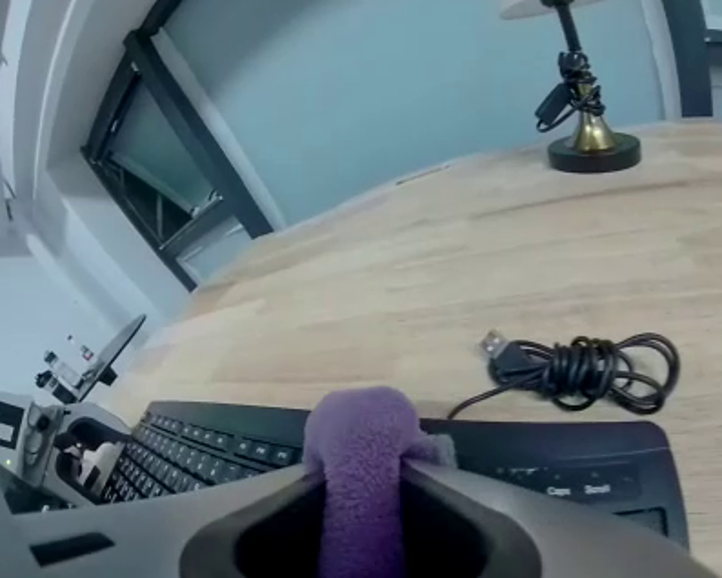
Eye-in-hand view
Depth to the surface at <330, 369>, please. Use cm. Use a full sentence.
In this image, the depth of the surface at <330, 369> is roughly 21.2cm.

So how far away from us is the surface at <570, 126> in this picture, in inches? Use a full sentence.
The estimated depth of the surface at <570, 126> from the camera is 25.1in.

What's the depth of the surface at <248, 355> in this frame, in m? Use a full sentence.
The distance from the camera to the surface at <248, 355> is 0.298m.

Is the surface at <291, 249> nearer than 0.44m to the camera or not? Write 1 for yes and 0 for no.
0

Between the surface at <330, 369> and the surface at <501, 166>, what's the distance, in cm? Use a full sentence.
The Euclidean distance from the surface at <330, 369> to the surface at <501, 166> measures 42.7cm.

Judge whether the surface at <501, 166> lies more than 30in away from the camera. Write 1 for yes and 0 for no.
0

